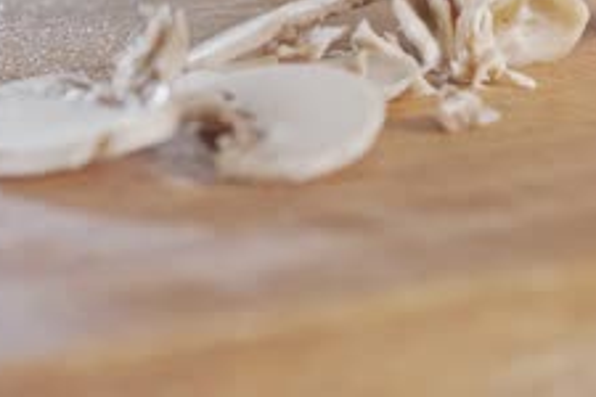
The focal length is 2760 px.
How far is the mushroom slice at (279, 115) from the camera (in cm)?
41.5
